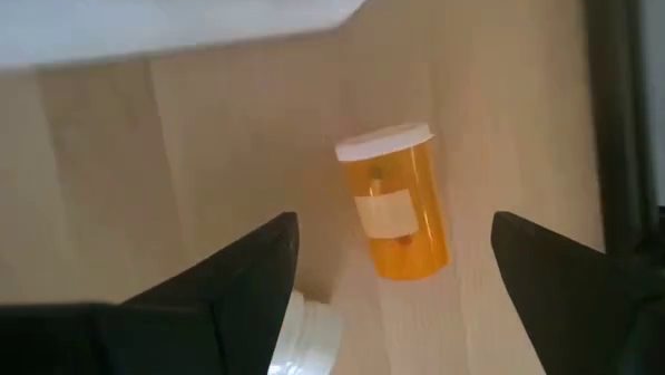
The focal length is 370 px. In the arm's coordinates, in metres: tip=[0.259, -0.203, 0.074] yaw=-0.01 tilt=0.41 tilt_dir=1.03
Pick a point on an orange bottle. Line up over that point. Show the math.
Orange bottle: at (384, 156)
Spot straight below the gripper: (343, 210)
Offset right in the picture ~ 0.013 m
Offset up in the picture ~ 0.026 m
Picture right, in the arm's axes = (cos(yaw), sin(yaw)) = (cos(-0.01), sin(-0.01)) = (1.000, -0.010)
Picture up, in the arm's axes = (-sin(yaw), cos(yaw)) = (0.010, 1.000)
Move = offset right * picture right + offset up * picture up = 0.013 * (1.000, -0.010) + 0.026 * (0.010, 1.000) = (0.013, 0.026) m
Goal = tip + move = (0.259, -0.203) + (0.013, 0.026) = (0.272, -0.177) m
Distance to move = sqrt(0.013**2 + 0.026**2) = 0.029 m
Lined up to begin with (within 0.02 m)? 0.029 >= 0.02, so no
